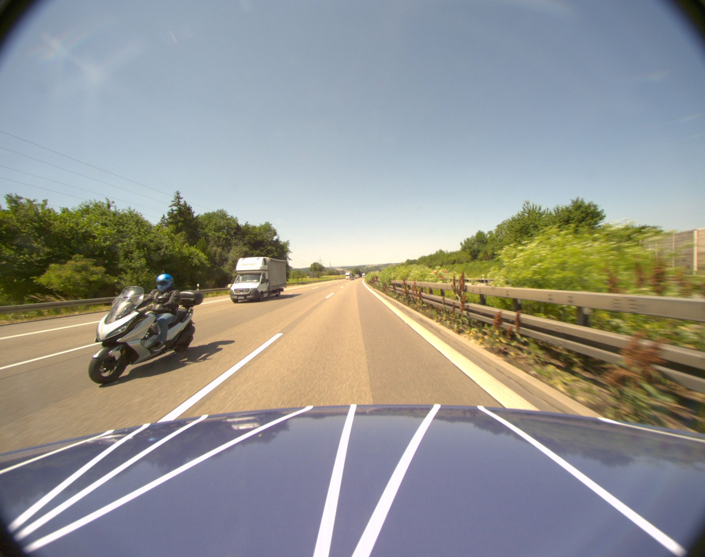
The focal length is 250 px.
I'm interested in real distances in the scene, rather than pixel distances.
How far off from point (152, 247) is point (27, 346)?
1972 cm

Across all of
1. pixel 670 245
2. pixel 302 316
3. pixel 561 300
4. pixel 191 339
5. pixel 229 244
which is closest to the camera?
pixel 670 245

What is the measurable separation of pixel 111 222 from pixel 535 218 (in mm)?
58503

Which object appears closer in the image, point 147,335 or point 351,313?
point 147,335

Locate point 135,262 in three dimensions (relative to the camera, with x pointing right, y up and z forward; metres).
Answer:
(-19.69, 1.66, 22.31)

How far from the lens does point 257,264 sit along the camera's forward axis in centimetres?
1815

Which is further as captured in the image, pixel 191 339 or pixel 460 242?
pixel 460 242

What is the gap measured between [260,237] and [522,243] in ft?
173

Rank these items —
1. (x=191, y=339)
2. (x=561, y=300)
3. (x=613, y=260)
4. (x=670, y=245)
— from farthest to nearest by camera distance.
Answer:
(x=191, y=339) > (x=561, y=300) > (x=613, y=260) > (x=670, y=245)

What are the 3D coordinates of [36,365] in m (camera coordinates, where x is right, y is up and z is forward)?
(-6.78, -1.80, 5.28)

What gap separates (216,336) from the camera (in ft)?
24.4

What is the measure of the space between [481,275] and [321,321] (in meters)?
47.8

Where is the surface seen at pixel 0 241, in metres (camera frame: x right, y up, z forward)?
(-23.35, 2.60, 16.35)

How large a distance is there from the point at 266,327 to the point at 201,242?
45.1 metres

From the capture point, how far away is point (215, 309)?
47.5ft

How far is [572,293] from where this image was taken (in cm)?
397

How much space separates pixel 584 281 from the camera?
3762 millimetres

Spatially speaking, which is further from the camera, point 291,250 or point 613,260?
point 291,250

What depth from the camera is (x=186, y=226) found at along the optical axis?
4905 centimetres

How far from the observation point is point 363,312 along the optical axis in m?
11.4

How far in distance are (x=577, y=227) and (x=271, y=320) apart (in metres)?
45.9

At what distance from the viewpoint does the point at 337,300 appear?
17.1 metres

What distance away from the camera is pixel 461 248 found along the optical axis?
78.3 metres
